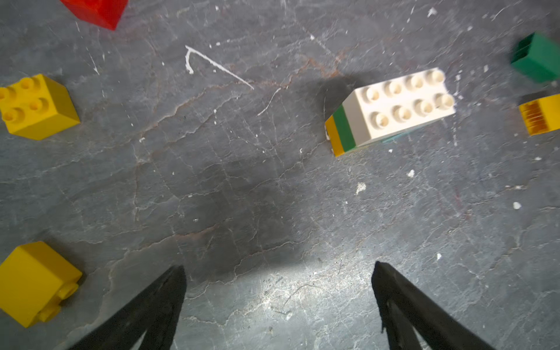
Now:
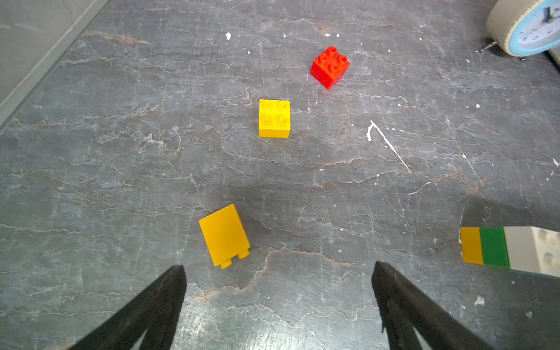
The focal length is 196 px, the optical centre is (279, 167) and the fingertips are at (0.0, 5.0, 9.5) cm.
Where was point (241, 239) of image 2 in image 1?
[47, 279]
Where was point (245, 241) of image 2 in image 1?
[53, 279]
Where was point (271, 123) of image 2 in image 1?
[23, 117]
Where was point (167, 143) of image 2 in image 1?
out of view
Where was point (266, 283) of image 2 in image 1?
[120, 301]
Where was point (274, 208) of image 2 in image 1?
[97, 216]
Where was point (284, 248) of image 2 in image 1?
[127, 253]
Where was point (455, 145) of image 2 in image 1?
[299, 28]
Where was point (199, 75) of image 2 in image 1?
out of view
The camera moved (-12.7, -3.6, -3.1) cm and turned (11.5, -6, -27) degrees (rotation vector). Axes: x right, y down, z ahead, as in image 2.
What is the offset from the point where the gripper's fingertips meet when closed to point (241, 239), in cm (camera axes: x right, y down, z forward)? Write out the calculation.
In image 1: (47, 279)
Lens distortion: small
Without the rotation = (47, 279) rotated by (-11.5, 6, 27) degrees = (45, 203)
Shift in x = 45 - 241 = -196 px
Pixels from centre = 45 - 279 = -234 px
Depth = (focal length * move right - pixels from centre * move ahead) / shift = (196 * (-12.7) - (-234) * (-3.1)) / (-196) = (-2489.2 - 725.4) / (-196) = -3214.6 / (-196) = 16.4 cm
Right of the camera: about -3.2 cm
Down from the camera: about 5.6 cm
From the fingertips = (right, down, depth) - fingertips = (-3.2, 5.6, 16.4) - (0.0, 5.0, 9.5) = (-3.2, 0.6, 6.9) cm
Would the fingertips close on that exact spot? no
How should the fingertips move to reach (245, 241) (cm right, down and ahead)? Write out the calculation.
In image 1: (53, 279)
Lens distortion: small
Without the rotation = (53, 279) rotated by (-11.5, 6, 27) degrees = (49, 206)
Shift in x = 49 - 245 = -196 px
Pixels from centre = 49 - 279 = -230 px
Depth = (focal length * move right - pixels from centre * move ahead) / shift = (196 * (-12.7) - (-230) * (-3.1)) / (-196) = (-2489.2 - 713) / (-196) = -3202.2 / (-196) = 16.3 cm
Right of the camera: about -2.9 cm
Down from the camera: about 5.8 cm
From the fingertips = (right, down, depth) - fingertips = (-2.9, 5.8, 16.3) - (0.0, 5.0, 9.5) = (-2.9, 0.8, 6.8) cm
Would the fingertips close on that exact spot? no
